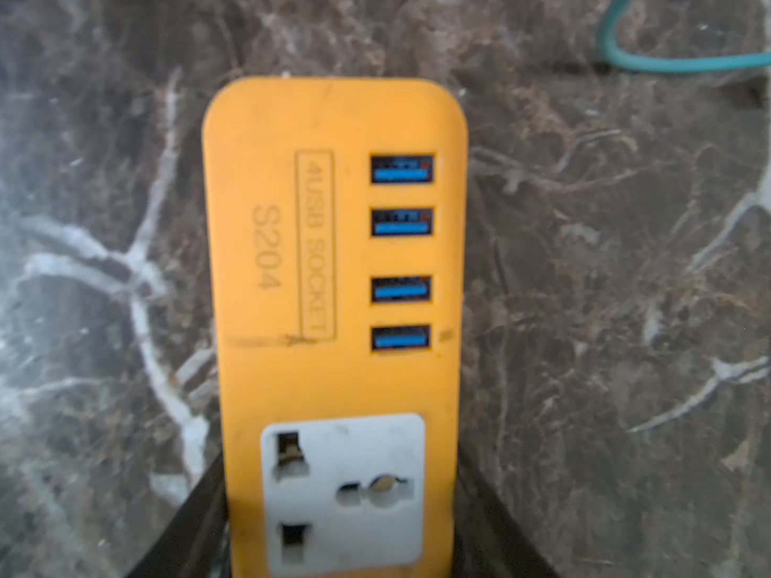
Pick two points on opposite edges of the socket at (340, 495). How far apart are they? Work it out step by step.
Real span ≈ 3.3 cm
Edges: (263, 501), (423, 490)
Span in the image = √((423 - 263)² + (501 - 490)²) = 160 px
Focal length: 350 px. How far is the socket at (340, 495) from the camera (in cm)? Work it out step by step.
Distance = focal length · real span / span in the image = 350 · 3.3 / 160 = 7.2 cm
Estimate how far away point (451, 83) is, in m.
0.101
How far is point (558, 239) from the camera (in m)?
0.116
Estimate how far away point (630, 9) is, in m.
0.110
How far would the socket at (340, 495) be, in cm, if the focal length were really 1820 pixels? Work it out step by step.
Distance = focal length · real span / span in the image = 1820 · 3.3 / 160 = 37.5 cm
